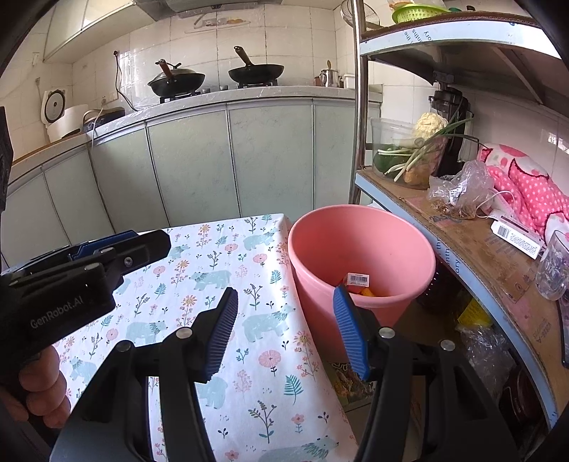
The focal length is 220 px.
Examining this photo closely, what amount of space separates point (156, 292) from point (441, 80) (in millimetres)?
986

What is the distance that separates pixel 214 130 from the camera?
34.47 inches

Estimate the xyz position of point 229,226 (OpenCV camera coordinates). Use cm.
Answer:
(-10.7, -1.6, 41.4)

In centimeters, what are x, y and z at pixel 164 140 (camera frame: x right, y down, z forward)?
(-56.1, -43.7, 83.6)

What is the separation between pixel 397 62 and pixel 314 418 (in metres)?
0.782

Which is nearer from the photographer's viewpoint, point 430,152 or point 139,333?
point 139,333

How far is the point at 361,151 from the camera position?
57.7 centimetres

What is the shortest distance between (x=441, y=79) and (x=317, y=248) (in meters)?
0.748

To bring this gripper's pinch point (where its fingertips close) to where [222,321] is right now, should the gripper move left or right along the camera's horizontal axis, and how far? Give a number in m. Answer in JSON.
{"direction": "left", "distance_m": 0.030}

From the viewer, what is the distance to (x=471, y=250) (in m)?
0.263

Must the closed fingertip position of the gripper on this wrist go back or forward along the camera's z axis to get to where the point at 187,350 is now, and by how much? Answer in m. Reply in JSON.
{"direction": "back", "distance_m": 0.061}

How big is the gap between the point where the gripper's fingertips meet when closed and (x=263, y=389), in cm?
12.4

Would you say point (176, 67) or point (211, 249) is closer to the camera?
point (211, 249)

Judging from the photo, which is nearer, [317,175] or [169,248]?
[169,248]

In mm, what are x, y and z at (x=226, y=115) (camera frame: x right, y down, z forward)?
(-262, -531, 849)

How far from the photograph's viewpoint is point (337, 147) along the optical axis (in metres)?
1.031

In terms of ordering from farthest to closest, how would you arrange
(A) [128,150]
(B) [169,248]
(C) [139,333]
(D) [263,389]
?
1. (A) [128,150]
2. (C) [139,333]
3. (D) [263,389]
4. (B) [169,248]

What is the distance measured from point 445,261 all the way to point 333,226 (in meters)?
0.226

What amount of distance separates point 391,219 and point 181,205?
99.4cm

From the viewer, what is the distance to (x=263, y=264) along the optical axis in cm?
33.3

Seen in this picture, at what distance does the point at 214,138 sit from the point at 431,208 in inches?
35.24

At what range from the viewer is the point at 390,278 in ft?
1.287

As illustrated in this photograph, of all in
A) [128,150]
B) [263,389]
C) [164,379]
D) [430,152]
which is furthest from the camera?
[128,150]

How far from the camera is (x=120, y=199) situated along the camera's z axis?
915 millimetres

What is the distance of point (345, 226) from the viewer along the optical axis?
40.3 centimetres

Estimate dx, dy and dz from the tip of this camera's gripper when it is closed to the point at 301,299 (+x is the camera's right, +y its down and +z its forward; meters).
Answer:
(0.022, 0.057, 0.180)

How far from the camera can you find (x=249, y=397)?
0.543ft
